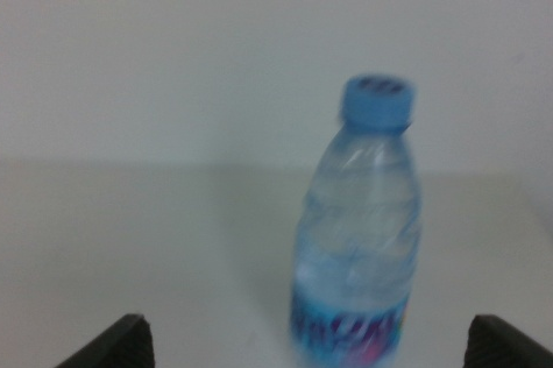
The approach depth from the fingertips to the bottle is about 12.4 cm.
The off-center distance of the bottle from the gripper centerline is 2.8 cm right.
